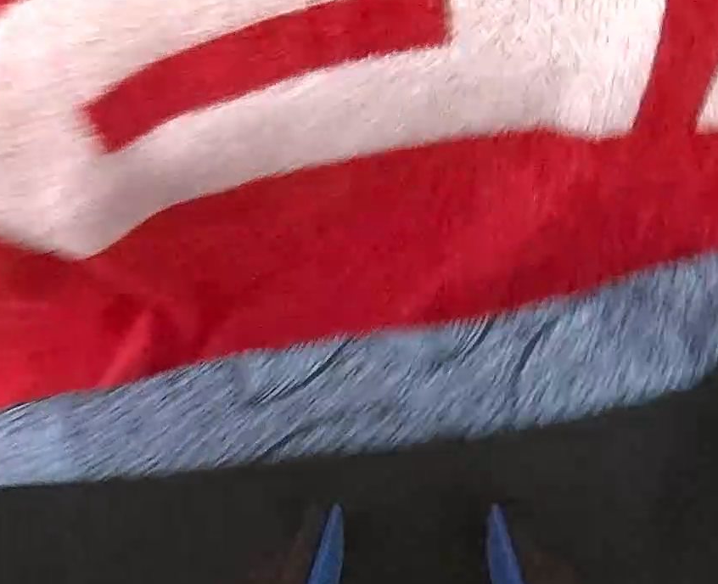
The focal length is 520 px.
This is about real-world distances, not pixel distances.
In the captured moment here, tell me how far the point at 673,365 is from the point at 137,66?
159 mm

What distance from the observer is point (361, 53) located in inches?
4.10

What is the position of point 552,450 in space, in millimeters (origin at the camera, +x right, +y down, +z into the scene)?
(52, 42, 130)

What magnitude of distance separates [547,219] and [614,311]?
3.4 cm

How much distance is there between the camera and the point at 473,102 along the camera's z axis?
0.373ft

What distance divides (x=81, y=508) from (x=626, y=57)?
200 millimetres

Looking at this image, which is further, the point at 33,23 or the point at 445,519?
the point at 445,519

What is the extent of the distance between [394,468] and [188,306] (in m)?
0.082

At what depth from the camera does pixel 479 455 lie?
0.133 metres

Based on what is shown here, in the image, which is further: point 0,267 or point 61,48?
point 0,267

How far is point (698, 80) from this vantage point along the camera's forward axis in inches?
4.00

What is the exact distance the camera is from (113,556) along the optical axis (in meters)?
0.133

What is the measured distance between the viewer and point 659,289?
141 millimetres

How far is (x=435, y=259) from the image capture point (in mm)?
148

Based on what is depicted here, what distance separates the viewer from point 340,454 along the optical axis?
0.140 m

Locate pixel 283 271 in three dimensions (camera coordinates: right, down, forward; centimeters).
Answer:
(-2.2, -0.6, 15.3)

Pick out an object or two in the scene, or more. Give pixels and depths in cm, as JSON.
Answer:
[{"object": "pants", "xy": [638, 536], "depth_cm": 11.1}, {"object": "red blanket", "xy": [341, 213], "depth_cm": 13.8}]
